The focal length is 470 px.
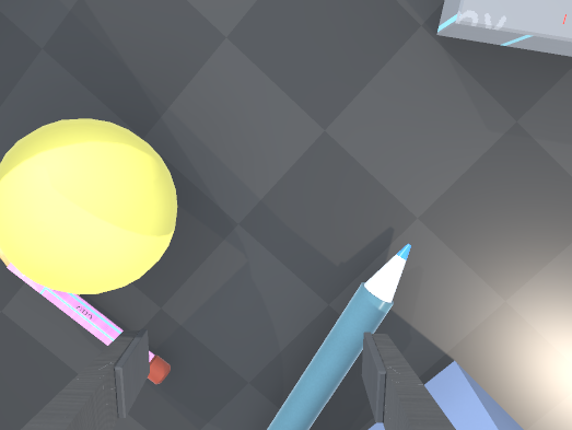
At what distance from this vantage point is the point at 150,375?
0.607 feet

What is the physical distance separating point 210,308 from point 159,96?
84 mm

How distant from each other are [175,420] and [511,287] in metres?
0.15

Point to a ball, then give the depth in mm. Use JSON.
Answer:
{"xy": [82, 206], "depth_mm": 125}

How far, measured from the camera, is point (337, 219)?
179 mm

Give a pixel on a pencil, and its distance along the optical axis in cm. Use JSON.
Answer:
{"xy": [85, 316], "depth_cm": 18.1}

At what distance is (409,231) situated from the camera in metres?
0.18

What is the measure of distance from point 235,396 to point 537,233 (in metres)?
0.14

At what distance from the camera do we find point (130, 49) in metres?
0.17

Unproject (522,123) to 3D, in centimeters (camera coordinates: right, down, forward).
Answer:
(8.4, -3.3, 17.0)

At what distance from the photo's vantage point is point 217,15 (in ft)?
0.54

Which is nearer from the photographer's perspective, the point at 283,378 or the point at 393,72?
the point at 393,72

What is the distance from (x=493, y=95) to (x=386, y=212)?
0.06m

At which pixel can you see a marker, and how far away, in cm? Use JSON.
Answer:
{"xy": [329, 365], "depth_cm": 17.7}

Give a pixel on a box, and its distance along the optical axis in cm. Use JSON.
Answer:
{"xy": [538, 6], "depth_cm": 14.2}

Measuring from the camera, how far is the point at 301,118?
0.17m

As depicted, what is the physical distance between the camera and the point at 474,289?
0.599 ft

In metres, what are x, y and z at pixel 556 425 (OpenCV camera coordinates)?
(0.110, 0.086, 0.193)

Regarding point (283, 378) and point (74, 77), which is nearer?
point (74, 77)

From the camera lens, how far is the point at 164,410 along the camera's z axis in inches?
7.81
